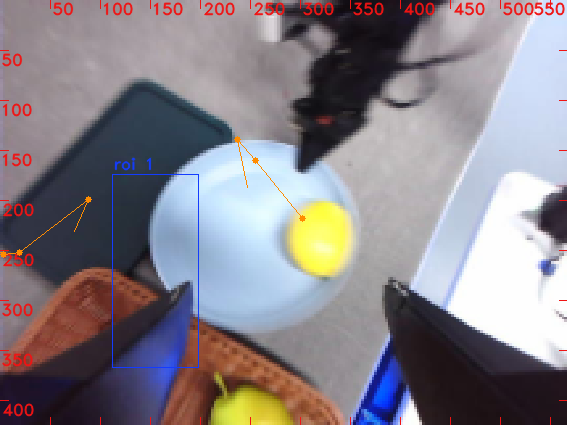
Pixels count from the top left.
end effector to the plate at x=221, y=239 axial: 311 mm
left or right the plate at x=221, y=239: left
